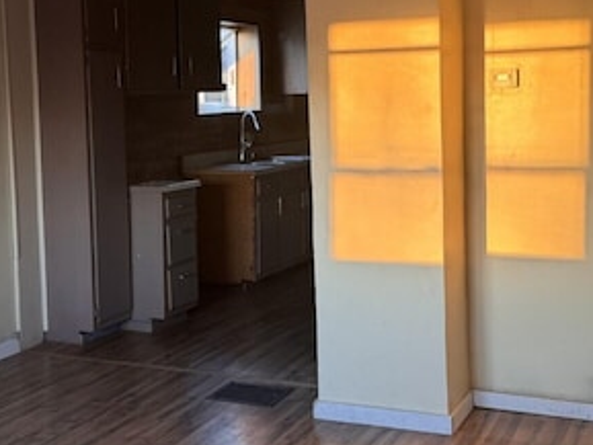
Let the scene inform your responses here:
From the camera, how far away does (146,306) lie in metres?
5.83

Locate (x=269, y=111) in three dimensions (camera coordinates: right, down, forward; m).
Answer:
(-0.24, -0.98, 8.18)

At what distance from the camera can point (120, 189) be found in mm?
5697

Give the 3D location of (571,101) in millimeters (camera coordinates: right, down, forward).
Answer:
(1155, -510, 3904)

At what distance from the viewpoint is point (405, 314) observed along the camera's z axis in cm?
397

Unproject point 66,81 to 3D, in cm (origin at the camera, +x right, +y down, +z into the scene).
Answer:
(-133, -82, 532)

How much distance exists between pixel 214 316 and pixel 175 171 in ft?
4.18

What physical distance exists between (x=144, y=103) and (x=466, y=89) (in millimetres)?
2969

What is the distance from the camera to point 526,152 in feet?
13.2

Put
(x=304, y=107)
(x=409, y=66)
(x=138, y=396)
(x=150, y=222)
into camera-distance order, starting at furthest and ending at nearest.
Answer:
(x=304, y=107)
(x=150, y=222)
(x=138, y=396)
(x=409, y=66)

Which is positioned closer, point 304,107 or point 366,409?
point 366,409

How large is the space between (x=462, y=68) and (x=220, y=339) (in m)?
2.33

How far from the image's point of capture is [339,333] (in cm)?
410

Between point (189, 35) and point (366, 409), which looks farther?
point (189, 35)

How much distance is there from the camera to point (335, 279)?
4.08 m

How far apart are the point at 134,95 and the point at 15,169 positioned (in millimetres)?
1019

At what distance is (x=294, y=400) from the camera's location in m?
4.42

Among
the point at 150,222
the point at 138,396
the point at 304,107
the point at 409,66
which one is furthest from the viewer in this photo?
the point at 304,107

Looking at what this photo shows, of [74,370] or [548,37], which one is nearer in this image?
[548,37]

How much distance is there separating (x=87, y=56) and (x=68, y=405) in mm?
2003

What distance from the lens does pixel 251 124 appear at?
7.86 m

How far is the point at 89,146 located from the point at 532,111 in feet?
8.52

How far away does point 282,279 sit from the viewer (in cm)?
706
